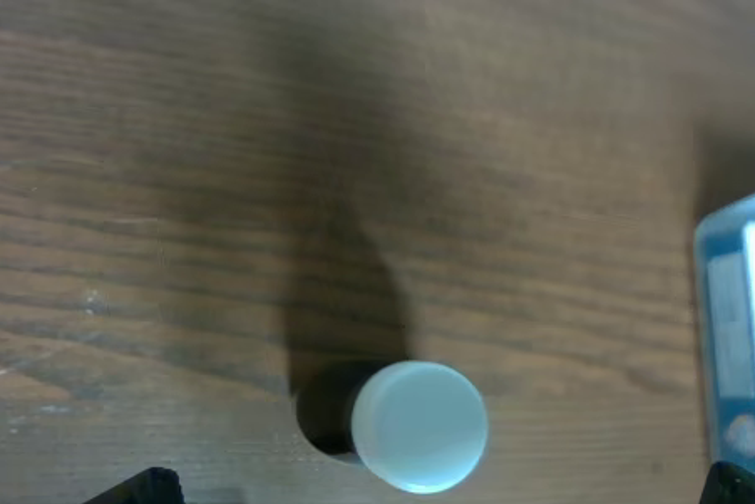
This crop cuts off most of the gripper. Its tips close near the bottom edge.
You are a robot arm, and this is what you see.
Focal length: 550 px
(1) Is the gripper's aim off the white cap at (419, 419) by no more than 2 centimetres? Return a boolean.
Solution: true
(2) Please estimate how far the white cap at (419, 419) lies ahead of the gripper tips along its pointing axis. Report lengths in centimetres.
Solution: around 2.9 centimetres
